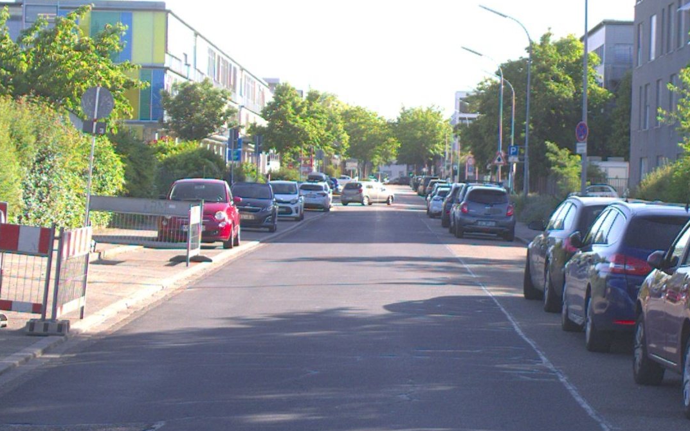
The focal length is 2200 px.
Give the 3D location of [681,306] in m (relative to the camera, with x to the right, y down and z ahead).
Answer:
(2.53, 0.68, 16.60)

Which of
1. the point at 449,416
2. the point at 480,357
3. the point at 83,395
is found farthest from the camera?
the point at 480,357

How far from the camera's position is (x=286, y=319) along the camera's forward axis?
2477cm

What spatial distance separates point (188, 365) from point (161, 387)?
2.03m

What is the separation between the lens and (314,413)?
15.0 m

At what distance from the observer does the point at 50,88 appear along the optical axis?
169ft

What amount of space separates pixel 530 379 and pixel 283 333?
5279mm

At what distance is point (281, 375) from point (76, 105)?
112 ft

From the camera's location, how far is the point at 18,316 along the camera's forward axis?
22.4 meters

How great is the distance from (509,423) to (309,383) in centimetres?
288

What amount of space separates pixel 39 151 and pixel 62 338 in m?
21.1

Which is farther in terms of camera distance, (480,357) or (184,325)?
(184,325)

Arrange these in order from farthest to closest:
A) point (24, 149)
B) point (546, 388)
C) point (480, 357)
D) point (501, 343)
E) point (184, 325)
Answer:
point (24, 149), point (184, 325), point (501, 343), point (480, 357), point (546, 388)

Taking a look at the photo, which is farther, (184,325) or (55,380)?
(184,325)

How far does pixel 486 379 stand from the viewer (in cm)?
1767

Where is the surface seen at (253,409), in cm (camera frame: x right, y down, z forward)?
(-64, 133, 1520)

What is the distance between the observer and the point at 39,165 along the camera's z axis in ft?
133

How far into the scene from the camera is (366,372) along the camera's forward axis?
711 inches

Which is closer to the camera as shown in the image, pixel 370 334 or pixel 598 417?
pixel 598 417

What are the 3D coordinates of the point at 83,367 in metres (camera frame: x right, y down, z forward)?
(-2.23, 1.29, 18.84)

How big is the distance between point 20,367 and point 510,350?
4964 millimetres

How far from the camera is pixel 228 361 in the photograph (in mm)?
19026

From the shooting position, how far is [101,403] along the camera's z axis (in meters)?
15.7
